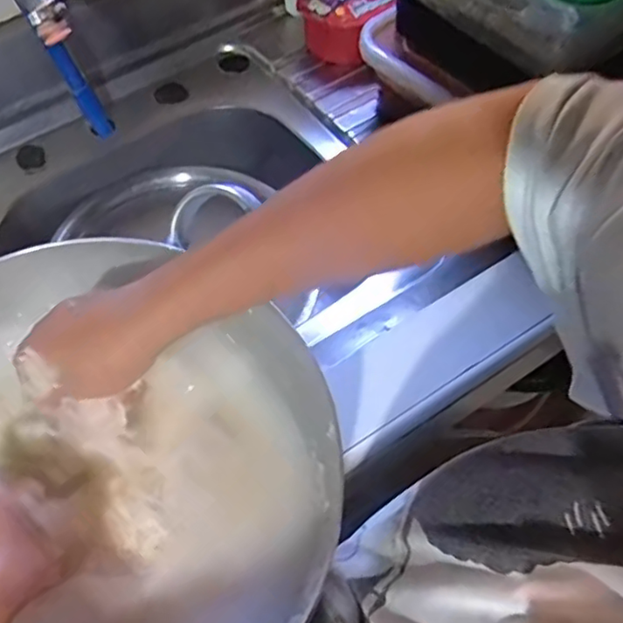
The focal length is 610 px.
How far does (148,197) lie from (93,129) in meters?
0.107

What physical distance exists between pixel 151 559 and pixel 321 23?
646 mm

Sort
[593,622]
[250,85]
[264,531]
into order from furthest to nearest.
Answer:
[250,85] → [264,531] → [593,622]

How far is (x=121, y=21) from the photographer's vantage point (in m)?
0.745

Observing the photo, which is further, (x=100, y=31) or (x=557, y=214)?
(x=100, y=31)

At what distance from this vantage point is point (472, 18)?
591mm

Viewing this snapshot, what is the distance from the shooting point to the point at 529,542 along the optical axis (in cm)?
24.7

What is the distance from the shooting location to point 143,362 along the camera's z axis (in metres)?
0.336

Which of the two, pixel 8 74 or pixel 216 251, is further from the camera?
pixel 8 74

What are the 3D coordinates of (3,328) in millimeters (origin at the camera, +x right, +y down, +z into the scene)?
(-238, 13, 442)

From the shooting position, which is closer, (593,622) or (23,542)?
(593,622)

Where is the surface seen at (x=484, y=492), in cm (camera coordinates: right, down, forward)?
(7.7, 8.3, 28.5)

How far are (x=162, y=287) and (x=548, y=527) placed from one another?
218 mm

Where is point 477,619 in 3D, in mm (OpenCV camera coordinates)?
(65, 124, 248)

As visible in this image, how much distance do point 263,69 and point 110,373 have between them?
0.600 m

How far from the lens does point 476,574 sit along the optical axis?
25.7 cm

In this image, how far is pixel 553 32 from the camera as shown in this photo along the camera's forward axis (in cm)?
54.8

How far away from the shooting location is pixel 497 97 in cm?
30.1

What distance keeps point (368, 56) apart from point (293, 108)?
13.0 centimetres

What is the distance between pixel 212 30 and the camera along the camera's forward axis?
32.27 inches

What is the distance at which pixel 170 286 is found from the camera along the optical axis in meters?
0.333

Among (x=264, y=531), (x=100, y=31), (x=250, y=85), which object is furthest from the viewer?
(x=250, y=85)

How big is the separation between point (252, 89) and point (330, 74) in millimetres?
109
